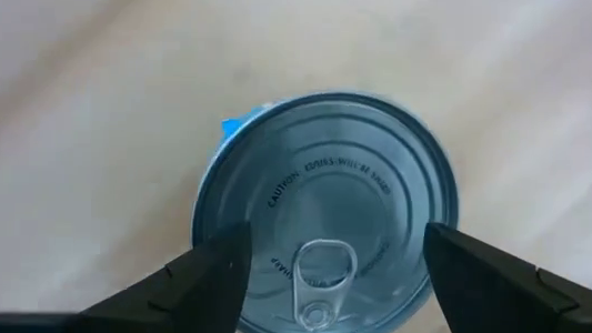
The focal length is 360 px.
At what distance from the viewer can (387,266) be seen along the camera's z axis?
0.370 feet

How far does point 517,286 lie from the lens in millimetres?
65

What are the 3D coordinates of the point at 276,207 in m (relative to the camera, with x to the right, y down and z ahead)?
(-0.006, 0.012, 0.103)

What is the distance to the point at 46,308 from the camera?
0.430 ft

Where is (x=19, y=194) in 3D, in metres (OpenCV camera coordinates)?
(-0.092, 0.009, 0.121)

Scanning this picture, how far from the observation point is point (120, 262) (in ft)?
0.436

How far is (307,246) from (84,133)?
0.083 m

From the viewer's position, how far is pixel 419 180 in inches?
4.27

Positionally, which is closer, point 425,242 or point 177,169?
point 425,242

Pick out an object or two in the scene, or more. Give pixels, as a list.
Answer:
- pull ring (315, 284)

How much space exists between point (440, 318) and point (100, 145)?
164 millimetres

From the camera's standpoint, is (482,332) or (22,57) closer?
(482,332)

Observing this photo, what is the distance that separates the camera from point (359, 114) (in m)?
0.100

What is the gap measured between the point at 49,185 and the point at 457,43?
0.158 meters

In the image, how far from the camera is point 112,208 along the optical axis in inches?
5.05

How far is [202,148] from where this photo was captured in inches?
5.12

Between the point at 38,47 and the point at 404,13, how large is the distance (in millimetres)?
124

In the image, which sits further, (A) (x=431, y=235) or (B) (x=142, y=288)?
(A) (x=431, y=235)
